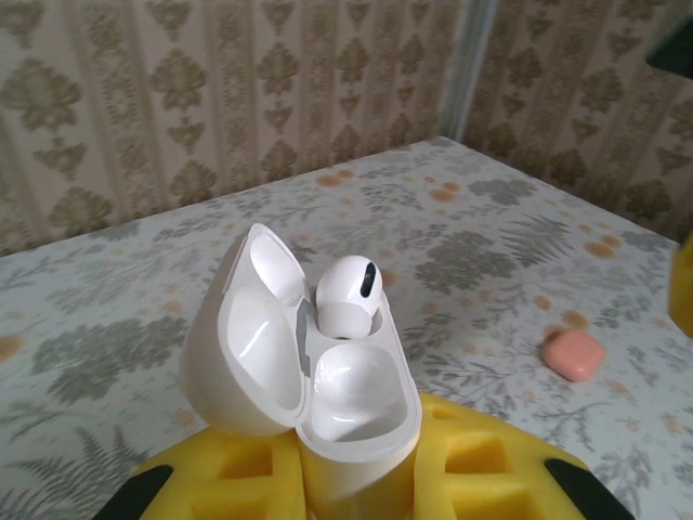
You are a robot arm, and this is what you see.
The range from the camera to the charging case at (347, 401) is 7.4 centimetres.
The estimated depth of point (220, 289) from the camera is 7.0 centimetres.
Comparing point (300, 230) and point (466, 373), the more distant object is point (300, 230).
